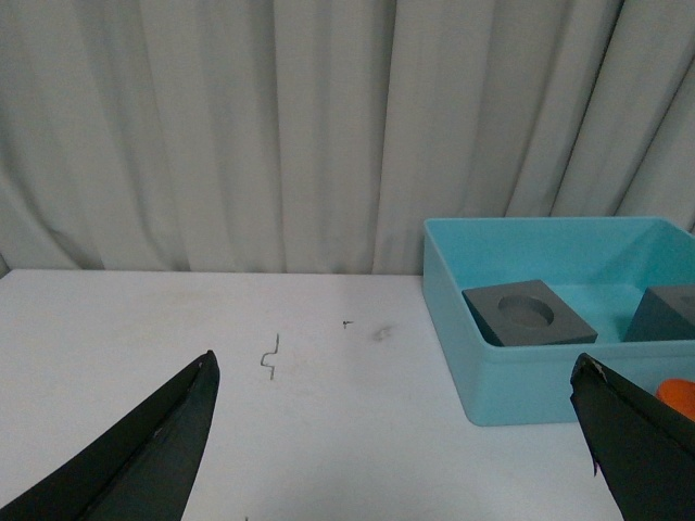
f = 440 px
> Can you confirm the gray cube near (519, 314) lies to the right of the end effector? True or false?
true
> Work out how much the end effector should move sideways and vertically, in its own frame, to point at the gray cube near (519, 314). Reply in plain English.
It's 0.161 m to the right and 0.183 m down in the gripper's frame.
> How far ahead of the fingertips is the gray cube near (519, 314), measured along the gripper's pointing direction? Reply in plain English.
Still 0.266 m.
